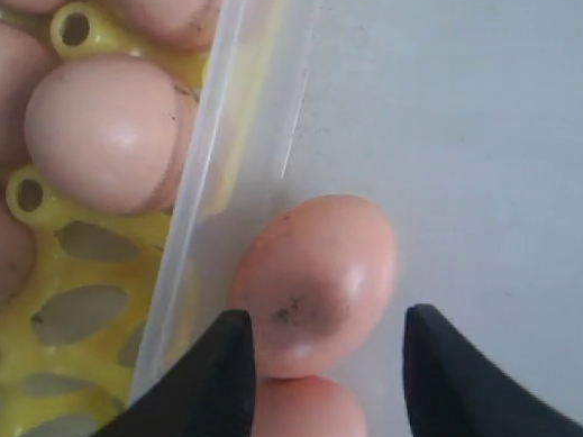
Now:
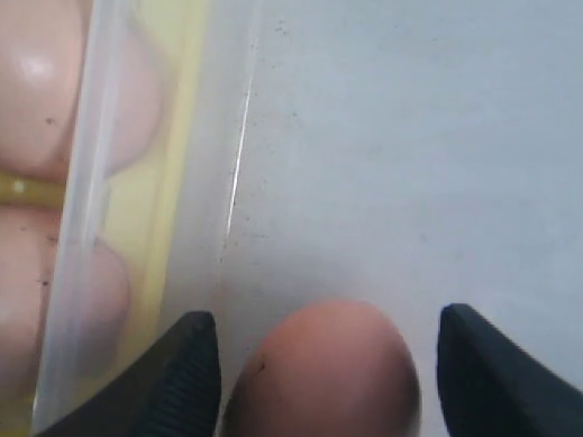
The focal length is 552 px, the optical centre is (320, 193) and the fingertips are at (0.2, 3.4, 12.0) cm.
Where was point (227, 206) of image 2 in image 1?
[297, 102]
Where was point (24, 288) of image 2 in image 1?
[158, 118]
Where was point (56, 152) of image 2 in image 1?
[195, 17]
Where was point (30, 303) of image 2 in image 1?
[163, 132]
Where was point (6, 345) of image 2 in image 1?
[140, 162]
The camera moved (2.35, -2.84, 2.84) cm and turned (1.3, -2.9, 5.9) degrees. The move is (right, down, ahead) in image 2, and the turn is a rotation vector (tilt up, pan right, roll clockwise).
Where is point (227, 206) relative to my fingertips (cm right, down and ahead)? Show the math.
Same point in image 1: (297, 102)
Lens distortion: small
Without the rotation = (297, 102) rotated by (-1.3, 2.9, -5.9) degrees = (316, 116)
Parallax in y = 116 - 206 = -90 px
Pixels from centre = 116 - 193 = -77 px
Depth = (focal length * move down - pixels from centre * move ahead) / parallax = (552 * (-2.84) - (-77) * 2.84) / (-90) = (-1567.68 - (-218.68)) / (-90) = -1349 / (-90) = 15.0 cm
Right of the camera = (x - centre x) * depth / focal length = (227 - 320) * 15.0 / 552 = -2.5 cm
Down from the camera = (y - centre y) * depth / focal length = (206 - 193) * 15.0 / 552 = 0.4 cm
Offset = (right, down, depth) - fingertips = (-2.5, 0.4, 15.0) - (0.2, 3.4, 12.0) = (-2.7, -3.0, 3.0) cm
Between the fingers? no
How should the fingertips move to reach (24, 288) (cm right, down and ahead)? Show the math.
Same point in image 1: (158, 118)
Lens distortion: small
Without the rotation = (158, 118) rotated by (-1.3, 2.9, -5.9) degrees = (182, 147)
Parallax in x = 182 - 24 = 158 px
Pixels from centre = 182 - 320 = -138 px
Depth = (focal length * move right - pixels from centre * move ahead) / parallax = (552 * 2.35 - (-138) * 2.84) / 158 = (1297.2 - (-391.92)) / 158 = 1689.12 / 158 = 10.7 cm
Right of the camera = (x - centre x) * depth / focal length = (24 - 320) * 10.7 / 552 = -5.7 cm
Down from the camera = (y - centre y) * depth / focal length = (288 - 193) * 10.7 / 552 = 1.8 cm
Offset = (right, down, depth) - fingertips = (-5.7, 1.8, 10.7) - (0.2, 3.4, 12.0) = (-5.9, -1.6, -1.3) cm
Between the fingers? no
